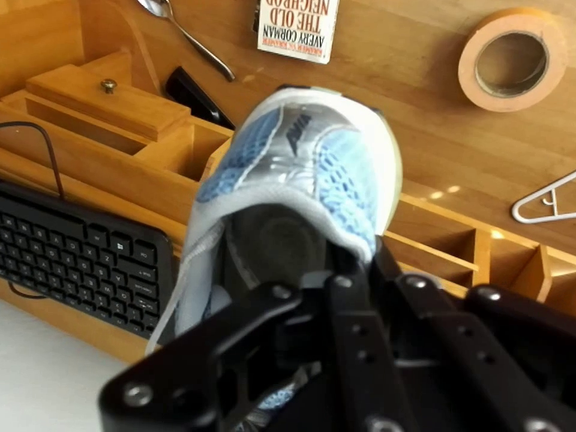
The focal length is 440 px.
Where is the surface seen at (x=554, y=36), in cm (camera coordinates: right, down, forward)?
(30.6, -20.7, 51.9)

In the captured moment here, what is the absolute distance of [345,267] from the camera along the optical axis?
14.0 cm

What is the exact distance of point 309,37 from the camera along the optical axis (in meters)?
0.613

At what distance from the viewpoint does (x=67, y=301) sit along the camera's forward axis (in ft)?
1.420

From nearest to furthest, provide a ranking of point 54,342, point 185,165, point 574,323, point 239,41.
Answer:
point 574,323, point 54,342, point 185,165, point 239,41

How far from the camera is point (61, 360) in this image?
0.526 metres

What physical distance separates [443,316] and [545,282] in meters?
0.470

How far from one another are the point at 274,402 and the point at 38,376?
511 mm

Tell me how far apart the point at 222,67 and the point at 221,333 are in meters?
0.692

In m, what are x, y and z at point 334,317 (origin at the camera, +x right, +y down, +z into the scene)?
(0.011, 0.024, 0.103)

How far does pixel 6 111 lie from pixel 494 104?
22.56 inches

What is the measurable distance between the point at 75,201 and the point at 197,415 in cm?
35.9

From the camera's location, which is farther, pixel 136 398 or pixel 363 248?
pixel 363 248

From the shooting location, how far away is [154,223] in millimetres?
384

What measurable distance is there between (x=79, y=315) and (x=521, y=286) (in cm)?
52.1

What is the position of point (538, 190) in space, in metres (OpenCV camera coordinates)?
(0.370, -0.038, 0.666)

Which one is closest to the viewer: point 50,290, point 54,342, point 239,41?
point 50,290

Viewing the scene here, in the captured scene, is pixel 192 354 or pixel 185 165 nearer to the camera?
pixel 192 354

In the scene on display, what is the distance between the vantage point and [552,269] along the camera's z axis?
54.1 centimetres

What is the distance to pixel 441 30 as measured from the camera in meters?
0.595

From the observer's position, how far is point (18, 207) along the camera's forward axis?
38.9cm

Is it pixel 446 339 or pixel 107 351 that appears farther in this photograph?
pixel 107 351

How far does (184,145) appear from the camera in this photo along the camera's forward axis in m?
0.615
